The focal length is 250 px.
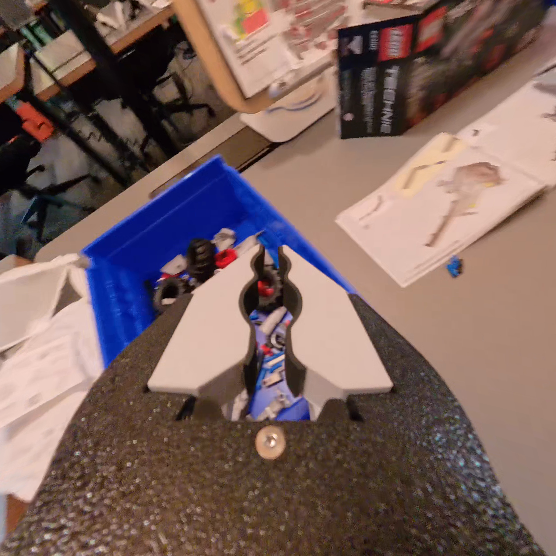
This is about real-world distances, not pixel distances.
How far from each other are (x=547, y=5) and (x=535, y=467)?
0.57 m

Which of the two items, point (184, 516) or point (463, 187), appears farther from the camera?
point (463, 187)

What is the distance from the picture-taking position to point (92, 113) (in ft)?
3.69

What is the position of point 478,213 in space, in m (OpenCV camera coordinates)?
(0.222, -0.072, 0.277)

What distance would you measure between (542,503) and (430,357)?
113mm

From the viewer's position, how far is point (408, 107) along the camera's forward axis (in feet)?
1.12

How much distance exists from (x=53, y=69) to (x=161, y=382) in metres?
1.81

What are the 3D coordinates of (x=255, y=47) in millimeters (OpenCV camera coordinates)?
(-30, -300, 313)

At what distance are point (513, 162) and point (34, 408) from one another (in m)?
0.62

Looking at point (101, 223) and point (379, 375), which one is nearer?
point (379, 375)

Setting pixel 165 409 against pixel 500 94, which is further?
pixel 500 94

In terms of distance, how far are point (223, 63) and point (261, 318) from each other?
33.4 cm

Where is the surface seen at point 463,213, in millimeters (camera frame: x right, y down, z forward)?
(212, -74, 284)

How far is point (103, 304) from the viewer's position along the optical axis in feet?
0.87

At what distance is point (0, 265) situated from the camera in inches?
18.57

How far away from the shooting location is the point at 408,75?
0.30 m

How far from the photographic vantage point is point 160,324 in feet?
0.27

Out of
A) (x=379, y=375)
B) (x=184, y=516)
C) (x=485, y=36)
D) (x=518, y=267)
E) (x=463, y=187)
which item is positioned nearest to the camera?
(x=184, y=516)

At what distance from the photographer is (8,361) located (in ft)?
0.96

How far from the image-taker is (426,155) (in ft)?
1.05

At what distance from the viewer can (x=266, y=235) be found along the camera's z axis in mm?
321

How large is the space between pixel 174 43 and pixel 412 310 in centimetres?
193.7

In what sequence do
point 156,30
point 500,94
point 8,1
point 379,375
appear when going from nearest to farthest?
point 379,375 → point 500,94 → point 156,30 → point 8,1
